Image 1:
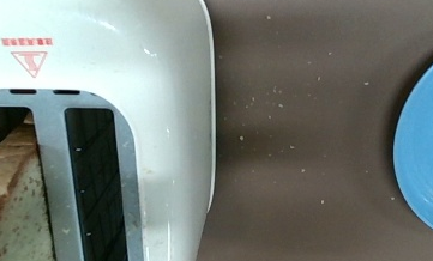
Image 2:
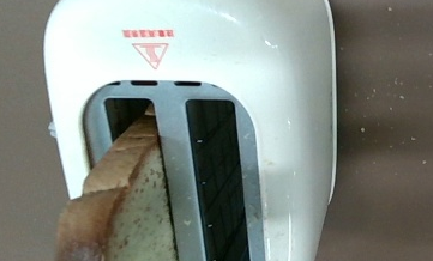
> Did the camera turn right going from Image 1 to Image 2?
No
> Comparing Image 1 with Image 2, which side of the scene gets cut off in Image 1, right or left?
Left
